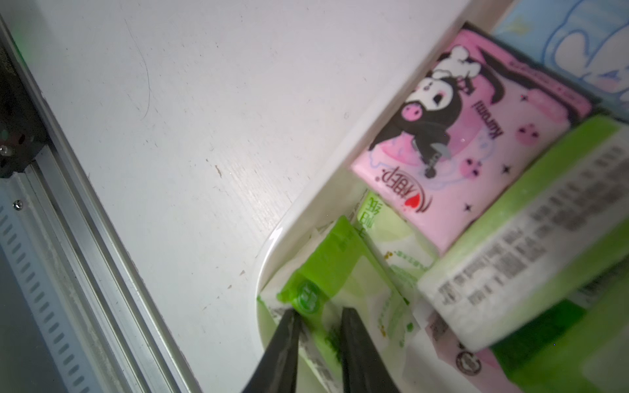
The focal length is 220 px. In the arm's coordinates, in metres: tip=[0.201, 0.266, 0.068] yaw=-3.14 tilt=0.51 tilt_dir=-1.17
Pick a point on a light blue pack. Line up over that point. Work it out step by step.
Light blue pack: pixel (561, 44)
Going straight down, the gripper lands at: (316, 321)
Offset right in the image ≈ 0.088 m
Offset up in the image ≈ 0.102 m
Image right, in the arm's axes = (cos(yaw), sin(yaw)) = (cos(-3.14), sin(-3.14)) = (-1.000, -0.002)
Image up, in the arm's axes = (-sin(yaw), cos(yaw)) = (0.002, -1.000)
Move = offset right × image right + offset up × image up = 0.088 × (-1.000, -0.002) + 0.102 × (0.002, -1.000) = (-0.088, -0.102) m
Goal = tip + move = (0.201, 0.266) + (-0.088, -0.102) = (0.113, 0.164) m
Distance to move = √((-0.088)² + (-0.102)²) = 0.135 m
Lined up to begin with (within 0.02 m)? 0.135 ≥ 0.02, so no
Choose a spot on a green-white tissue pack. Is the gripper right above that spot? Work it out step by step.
Green-white tissue pack: pixel (340, 272)
Going straight down, the gripper lands at: (316, 321)
Offset right in the image ≈ 0.010 m
Offset up in the image ≈ 0.019 m
Image right, in the arm's axes = (cos(yaw), sin(yaw)) = (cos(-3.14), sin(-3.14)) = (-1.000, -0.002)
Image up, in the arm's axes = (-sin(yaw), cos(yaw)) = (0.002, -1.000)
Move = offset right × image right + offset up × image up = 0.010 × (-1.000, -0.002) + 0.019 × (0.002, -1.000) = (-0.010, -0.019) m
Goal = tip + move = (0.201, 0.266) + (-0.010, -0.019) = (0.191, 0.247) m
Distance to move = √((-0.010)² + (-0.019)²) = 0.021 m
Lined up (within 0.02 m)? 0.021 ≥ 0.02, so no
